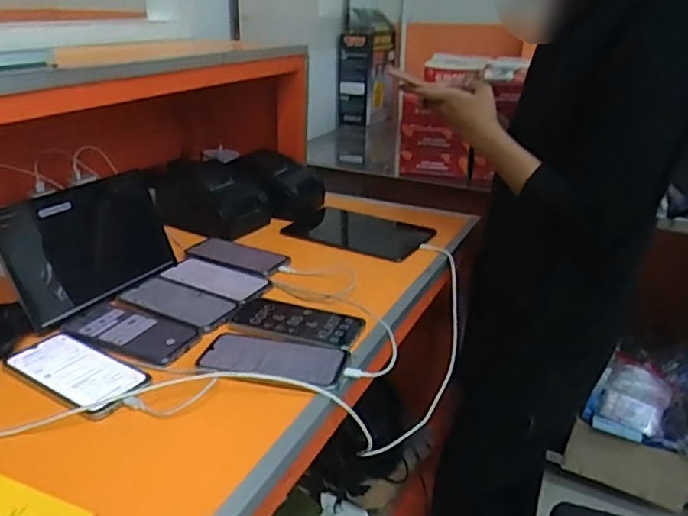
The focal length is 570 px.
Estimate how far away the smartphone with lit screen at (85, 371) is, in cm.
64.0
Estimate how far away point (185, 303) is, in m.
0.79
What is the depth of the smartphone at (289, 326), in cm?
74.5
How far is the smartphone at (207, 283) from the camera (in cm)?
86.1
